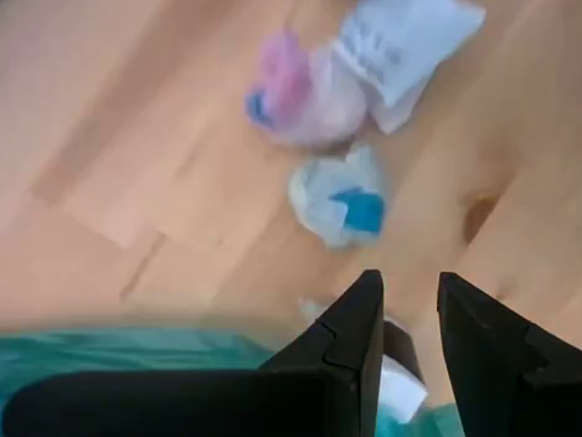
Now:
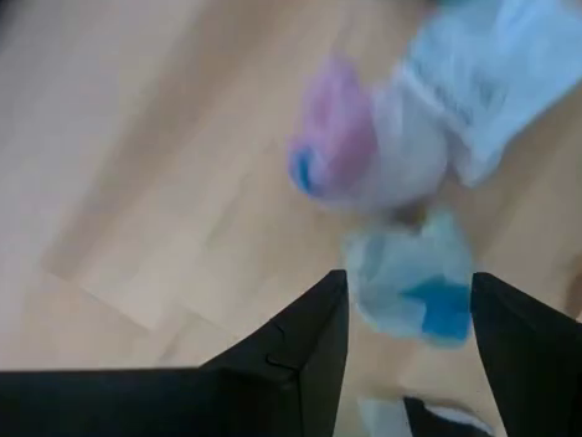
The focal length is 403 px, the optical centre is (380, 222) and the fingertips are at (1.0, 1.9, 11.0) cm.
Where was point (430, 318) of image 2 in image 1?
[351, 215]
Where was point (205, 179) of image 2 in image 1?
[176, 122]
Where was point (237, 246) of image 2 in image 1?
[202, 177]
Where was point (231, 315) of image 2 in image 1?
[196, 233]
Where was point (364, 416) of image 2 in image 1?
[303, 314]
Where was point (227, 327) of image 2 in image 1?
[191, 244]
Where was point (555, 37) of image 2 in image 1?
[438, 21]
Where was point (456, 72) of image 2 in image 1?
[373, 45]
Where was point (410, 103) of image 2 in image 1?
[339, 66]
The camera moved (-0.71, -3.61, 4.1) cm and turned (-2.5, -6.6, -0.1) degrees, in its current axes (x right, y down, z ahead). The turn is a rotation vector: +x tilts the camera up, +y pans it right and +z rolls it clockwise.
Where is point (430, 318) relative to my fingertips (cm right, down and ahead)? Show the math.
Same point in image 1: (351, 215)
Lens distortion: small
Without the rotation = (351, 215) rotated by (2.5, 6.6, 0.1) degrees = (398, 197)
Disparity in y = 197 - 318 = -121 px
Pixels from centre = 197 - 222 = -25 px
Depth = (focal length * move down - pixels from centre * move ahead) / disparity = (403 * (-3.61) - (-25) * 4.1) / (-121) = (-1454.83 - (-102.5)) / (-121) = -1352.33 / (-121) = 11.2 cm
Right of the camera = (x - centre x) * depth / focal length = (430 - 380) * 11.2 / 403 = 1.4 cm
Down from the camera = (y - centre y) * depth / focal length = (318 - 222) * 11.2 / 403 = 2.7 cm
Offset = (right, down, depth) - fingertips = (1.4, 2.7, 11.2) - (1.0, 1.9, 11.0) = (0.4, 0.8, 0.2) cm
Between the fingers? yes
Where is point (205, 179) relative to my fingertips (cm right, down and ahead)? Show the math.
Same point in image 1: (176, 122)
Lens distortion: small
Without the rotation = (176, 122) rotated by (2.5, 6.6, 0.1) degrees = (230, 108)
Disparity in y = 108 - 179 = -71 px
Pixels from centre = 108 - 222 = -114 px
Depth = (focal length * move down - pixels from centre * move ahead) / disparity = (403 * (-3.61) - (-114) * 4.1) / (-71) = (-1454.83 - (-467.4)) / (-71) = -987.43 / (-71) = 13.9 cm
Right of the camera = (x - centre x) * depth / focal length = (205 - 380) * 13.9 / 403 = -6.0 cm
Down from the camera = (y - centre y) * depth / focal length = (179 - 222) * 13.9 / 403 = -1.5 cm
Offset = (right, down, depth) - fingertips = (-6.0, -1.5, 13.9) - (1.0, 1.9, 11.0) = (-7.0, -3.4, 2.9) cm
Between the fingers? no
